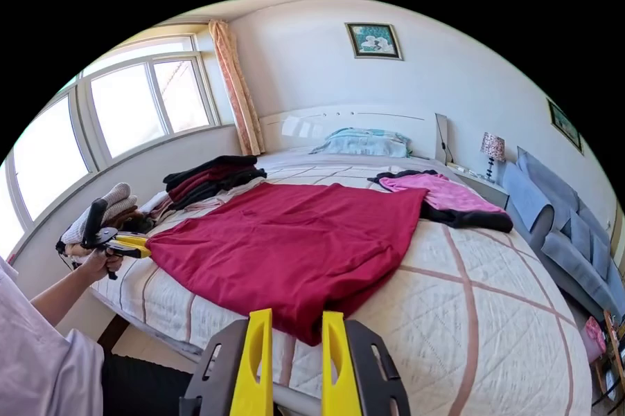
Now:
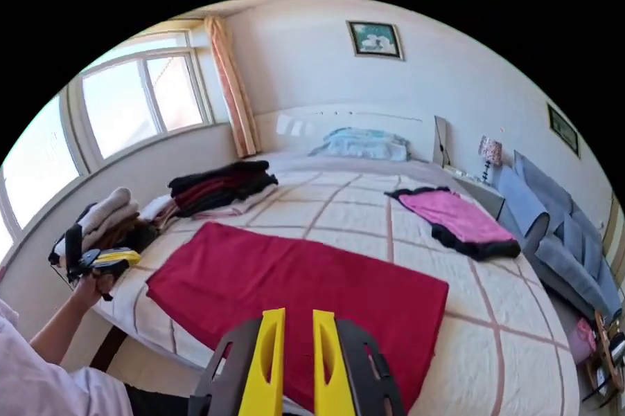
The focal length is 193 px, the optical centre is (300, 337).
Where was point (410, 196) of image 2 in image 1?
[390, 178]
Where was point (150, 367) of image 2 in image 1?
[147, 355]
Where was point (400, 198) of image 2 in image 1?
[380, 180]
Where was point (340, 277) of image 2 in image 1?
[286, 242]
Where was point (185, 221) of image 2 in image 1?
[179, 213]
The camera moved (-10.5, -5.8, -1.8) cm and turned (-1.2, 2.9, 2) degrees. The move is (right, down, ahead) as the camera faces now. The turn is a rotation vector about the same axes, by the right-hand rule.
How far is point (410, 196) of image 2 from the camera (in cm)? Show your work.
In image 1: (390, 178)
Lens distortion: too large to triangulate
Depth by eye ≈ 44.6 cm
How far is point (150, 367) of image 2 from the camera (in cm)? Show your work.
In image 1: (147, 355)
Lens distortion: too large to triangulate
Depth by eye ≈ 100.2 cm
